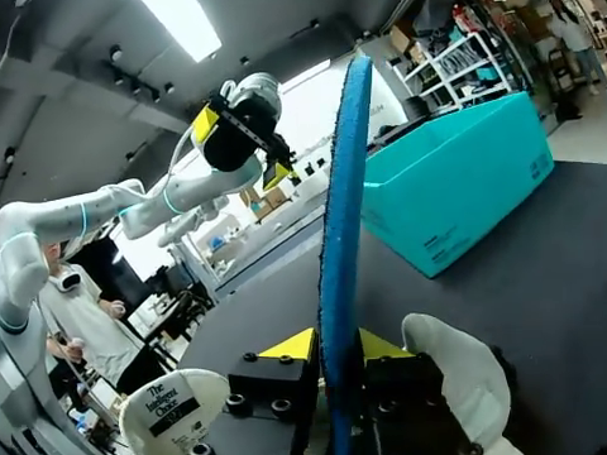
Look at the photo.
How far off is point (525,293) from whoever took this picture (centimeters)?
17.8 centimeters
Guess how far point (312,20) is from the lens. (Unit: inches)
151.5 inches
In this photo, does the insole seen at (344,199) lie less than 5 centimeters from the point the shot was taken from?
No
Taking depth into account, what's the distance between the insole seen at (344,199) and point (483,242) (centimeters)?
30.6 centimeters
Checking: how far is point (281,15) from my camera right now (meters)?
3.254 meters
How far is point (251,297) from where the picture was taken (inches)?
30.1 inches
